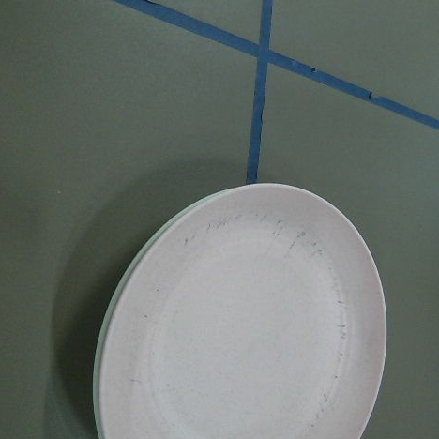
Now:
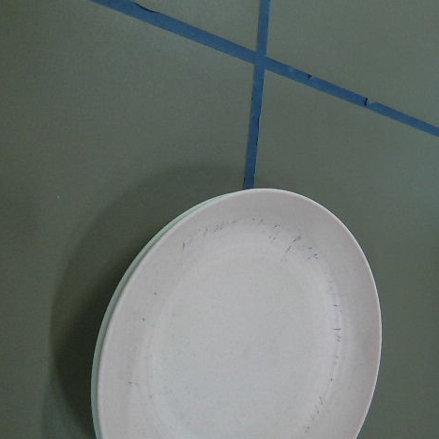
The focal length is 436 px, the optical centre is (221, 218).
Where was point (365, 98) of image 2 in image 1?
[369, 92]
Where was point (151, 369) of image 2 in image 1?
[153, 366]
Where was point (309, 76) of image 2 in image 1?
[312, 69]
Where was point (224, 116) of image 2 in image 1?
[227, 110]
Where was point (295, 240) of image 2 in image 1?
[299, 236]
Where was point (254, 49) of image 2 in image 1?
[257, 42]
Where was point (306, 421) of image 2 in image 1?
[310, 419]
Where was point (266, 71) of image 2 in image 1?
[269, 65]
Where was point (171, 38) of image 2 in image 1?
[172, 31]
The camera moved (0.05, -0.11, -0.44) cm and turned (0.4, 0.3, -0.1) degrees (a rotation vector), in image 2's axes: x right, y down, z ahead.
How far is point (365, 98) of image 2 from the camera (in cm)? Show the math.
Same point in image 1: (369, 92)
Lens distortion: small
With the camera's turn undone = (369, 92) rotated by (-0.4, -0.3, 0.1) degrees = (366, 96)
Disparity in y = 96 - 98 = -2 px, too small to triangulate
Depth ≈ 40.2 cm
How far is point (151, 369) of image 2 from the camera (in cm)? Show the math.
Same point in image 1: (153, 366)
Lens distortion: small
With the camera's turn undone = (153, 366) rotated by (-0.4, -0.3, 0.1) degrees = (150, 369)
Disparity in x = 150 - 151 = -1 px, too small to triangulate
Depth ≈ 27.1 cm
